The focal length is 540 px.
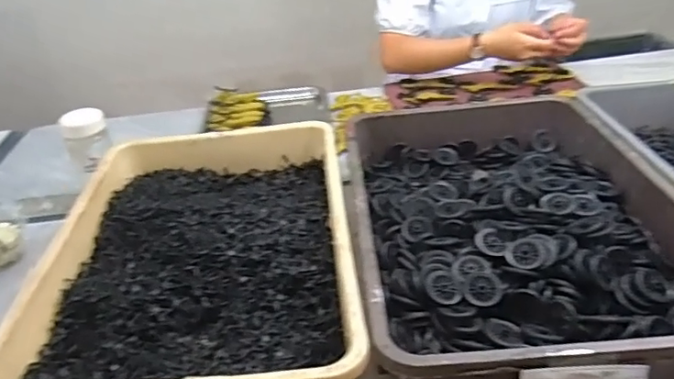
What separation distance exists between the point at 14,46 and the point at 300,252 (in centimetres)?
157.6

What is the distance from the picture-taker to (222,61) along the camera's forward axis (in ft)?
7.125

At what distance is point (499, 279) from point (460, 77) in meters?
0.774

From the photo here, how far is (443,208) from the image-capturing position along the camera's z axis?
67.6cm

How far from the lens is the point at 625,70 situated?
3.974 ft

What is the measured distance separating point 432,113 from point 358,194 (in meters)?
0.271

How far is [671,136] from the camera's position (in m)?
0.885

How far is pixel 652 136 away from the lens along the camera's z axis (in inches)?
35.16

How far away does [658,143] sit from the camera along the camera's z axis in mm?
881

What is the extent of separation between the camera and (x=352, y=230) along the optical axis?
0.616 metres

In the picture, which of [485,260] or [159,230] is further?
[159,230]

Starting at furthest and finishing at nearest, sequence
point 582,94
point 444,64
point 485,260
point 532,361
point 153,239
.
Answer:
point 444,64, point 582,94, point 153,239, point 485,260, point 532,361

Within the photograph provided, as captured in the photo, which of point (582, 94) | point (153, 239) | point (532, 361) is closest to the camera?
point (532, 361)

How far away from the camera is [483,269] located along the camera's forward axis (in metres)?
0.572

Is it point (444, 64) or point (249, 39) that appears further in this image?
point (249, 39)

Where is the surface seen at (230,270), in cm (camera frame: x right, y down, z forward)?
(-12.7, 9.7, 63.8)

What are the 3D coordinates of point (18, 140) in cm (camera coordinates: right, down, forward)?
(-68.9, -10.5, 114.2)

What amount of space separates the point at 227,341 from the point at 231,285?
6.8cm

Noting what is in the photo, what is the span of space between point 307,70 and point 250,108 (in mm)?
1271

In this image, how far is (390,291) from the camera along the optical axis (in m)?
0.565

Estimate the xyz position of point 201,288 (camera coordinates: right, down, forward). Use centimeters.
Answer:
(-15.9, 11.6, 62.1)

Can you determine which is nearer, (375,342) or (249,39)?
(375,342)

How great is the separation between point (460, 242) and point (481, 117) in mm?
330
